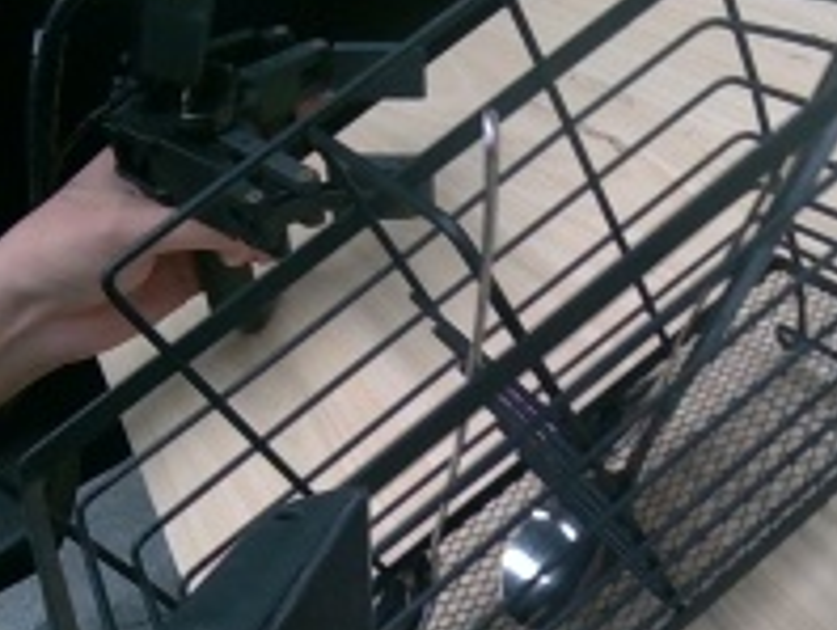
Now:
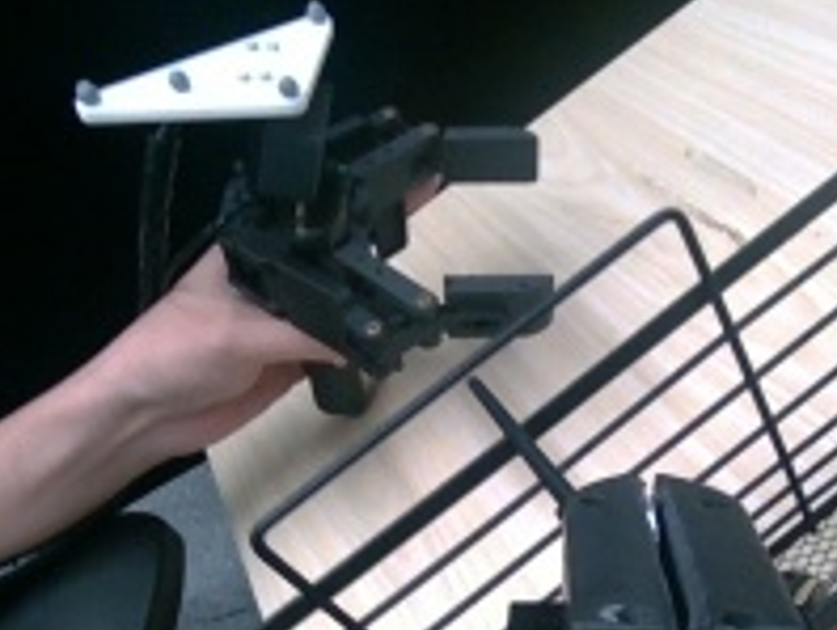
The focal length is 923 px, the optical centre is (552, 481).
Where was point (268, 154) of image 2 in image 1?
[149, 35]
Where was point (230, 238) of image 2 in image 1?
[115, 123]
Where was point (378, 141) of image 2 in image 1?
[268, 52]
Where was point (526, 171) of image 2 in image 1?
[412, 85]
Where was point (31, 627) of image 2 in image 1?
out of view
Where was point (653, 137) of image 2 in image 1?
hidden
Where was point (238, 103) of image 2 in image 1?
out of view
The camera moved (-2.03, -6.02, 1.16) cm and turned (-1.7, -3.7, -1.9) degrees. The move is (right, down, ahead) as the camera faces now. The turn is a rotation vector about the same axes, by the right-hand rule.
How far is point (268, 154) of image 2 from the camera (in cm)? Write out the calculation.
Match in image 1: (149, 35)
Lens distortion: small
Without the rotation = (149, 35) rotated by (1.7, 3.7, 1.9) degrees = (228, 0)
Shift in y = 0 - 154 = -154 px
Pixels from centre = 0 - 481 = -481 px
Depth = (focal length * move down - pixels from centre * move ahead) / shift = (923 * (-6.02) - (-481) * 1.16) / (-154) = (-5556.46 - (-557.96)) / (-154) = -4998.5 / (-154) = 32.5 cm
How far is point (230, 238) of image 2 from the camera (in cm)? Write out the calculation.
Match in image 1: (115, 123)
Lens distortion: small
Without the rotation = (115, 123) rotated by (1.7, 3.7, 1.9) degrees = (193, 88)
Shift in y = 88 - 238 = -150 px
Pixels from centre = 88 - 481 = -393 px
Depth = (focal length * move down - pixels from centre * move ahead) / shift = (923 * (-6.02) - (-393) * 1.16) / (-150) = (-5556.46 - (-455.88)) / (-150) = -5100.58 / (-150) = 34.0 cm
